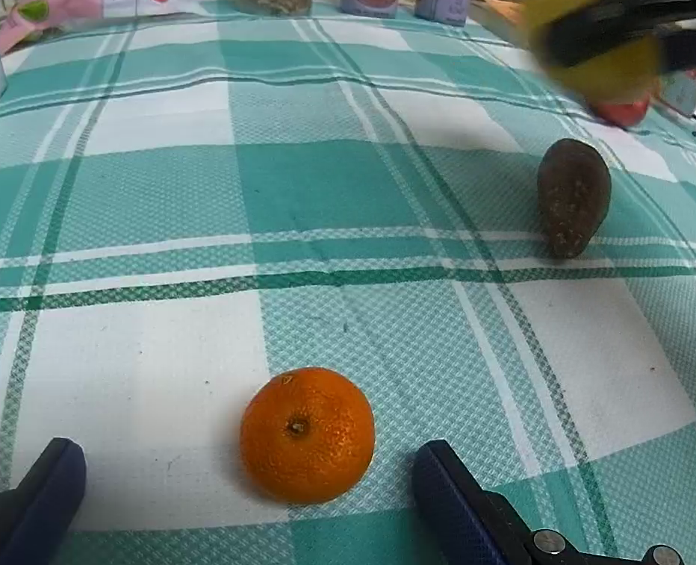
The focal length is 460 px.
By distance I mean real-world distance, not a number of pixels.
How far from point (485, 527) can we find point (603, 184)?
0.167 m

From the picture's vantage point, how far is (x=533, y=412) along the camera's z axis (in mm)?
134

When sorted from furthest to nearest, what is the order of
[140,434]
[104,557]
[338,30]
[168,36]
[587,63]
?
[338,30], [168,36], [587,63], [140,434], [104,557]

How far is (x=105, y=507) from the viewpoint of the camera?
9.2 centimetres

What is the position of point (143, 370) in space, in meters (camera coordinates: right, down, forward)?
(-0.058, 0.025, 0.122)

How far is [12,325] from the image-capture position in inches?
4.82

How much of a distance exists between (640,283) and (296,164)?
176 millimetres

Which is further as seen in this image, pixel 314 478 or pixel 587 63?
pixel 587 63

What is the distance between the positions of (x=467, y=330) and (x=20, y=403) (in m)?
0.143

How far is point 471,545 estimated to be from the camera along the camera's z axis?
0.259 feet

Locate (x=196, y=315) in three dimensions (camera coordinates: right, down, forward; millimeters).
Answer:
(-47, 10, 139)

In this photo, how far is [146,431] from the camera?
0.358 ft

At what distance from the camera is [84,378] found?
116 millimetres

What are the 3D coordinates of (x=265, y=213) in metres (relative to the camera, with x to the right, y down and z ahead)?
(-0.032, -0.027, 0.177)

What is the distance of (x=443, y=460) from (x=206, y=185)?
0.472 feet

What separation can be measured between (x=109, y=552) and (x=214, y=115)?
0.710ft

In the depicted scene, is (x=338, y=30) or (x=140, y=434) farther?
(x=338, y=30)

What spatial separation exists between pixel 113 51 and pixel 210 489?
1.151ft

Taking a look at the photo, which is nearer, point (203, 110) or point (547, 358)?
point (547, 358)

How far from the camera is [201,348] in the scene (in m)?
0.131

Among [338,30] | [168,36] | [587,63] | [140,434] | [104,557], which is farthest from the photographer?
[338,30]

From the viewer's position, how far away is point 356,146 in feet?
0.737

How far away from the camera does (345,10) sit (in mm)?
448
